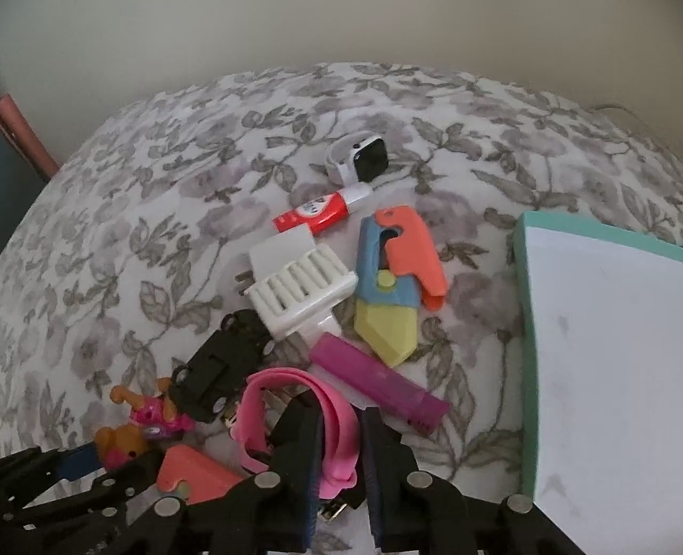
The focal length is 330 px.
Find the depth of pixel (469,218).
roughly 8.8 inches

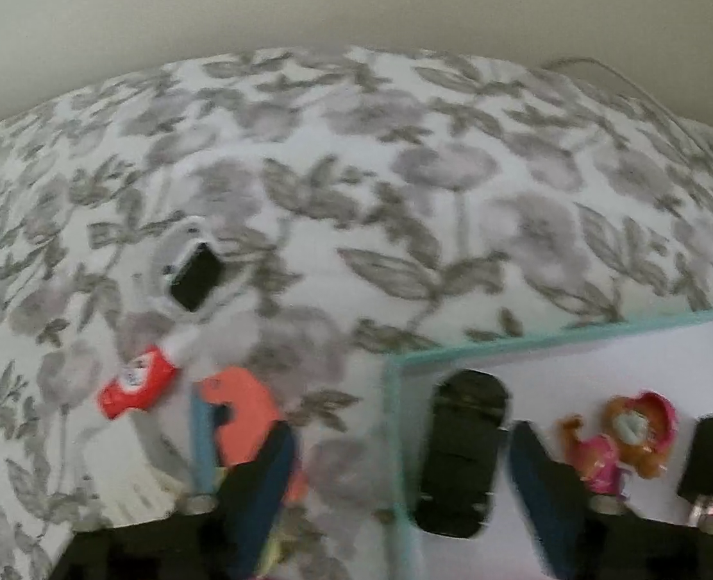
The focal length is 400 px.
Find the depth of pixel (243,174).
roughly 10.4 inches

